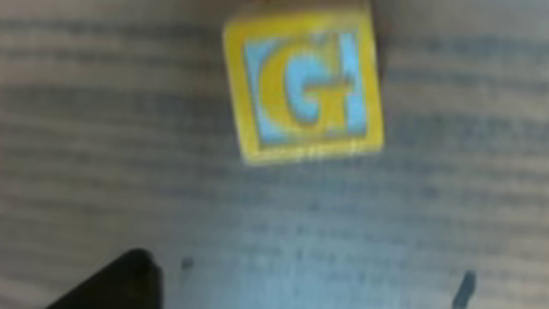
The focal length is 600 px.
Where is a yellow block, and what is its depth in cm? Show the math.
Position in the image: (298, 39)
Endpoints: (230, 84), (375, 68)
Span in pixels = √((375 − 230)² + (84 − 68)²) = 146 px
Real span ≈ 2.9 cm
Distance = focal length × real span ÷ span in pixels = 600 × 2.9 ÷ 146 = 11.9 cm
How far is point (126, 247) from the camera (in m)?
0.165
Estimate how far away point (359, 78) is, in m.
0.120
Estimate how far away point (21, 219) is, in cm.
16.2
